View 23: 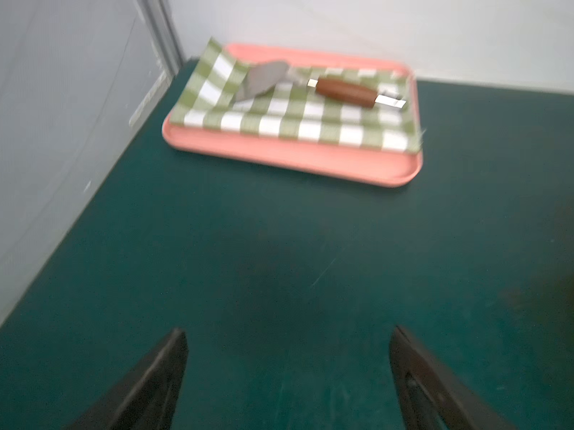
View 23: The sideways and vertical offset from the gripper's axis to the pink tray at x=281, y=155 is 0.007 meters left and 0.014 meters up.
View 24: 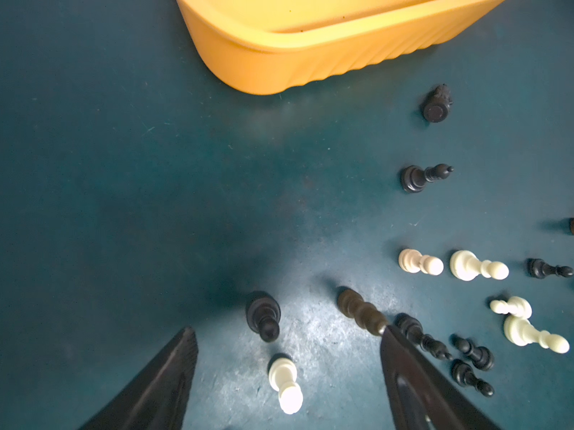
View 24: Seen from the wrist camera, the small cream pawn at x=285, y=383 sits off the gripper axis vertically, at 0.049 meters down.
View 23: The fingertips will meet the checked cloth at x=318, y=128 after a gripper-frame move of 0.038 meters right, 0.038 meters up and 0.237 meters forward.
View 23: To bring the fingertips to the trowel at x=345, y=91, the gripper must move 0.076 meters right, 0.075 meters up and 0.286 meters forward.
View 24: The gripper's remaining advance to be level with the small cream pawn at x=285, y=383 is 0.014 meters.
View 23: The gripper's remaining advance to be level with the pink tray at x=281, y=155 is 0.216 meters.
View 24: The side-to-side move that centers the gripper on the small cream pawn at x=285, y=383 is 0.001 meters left.
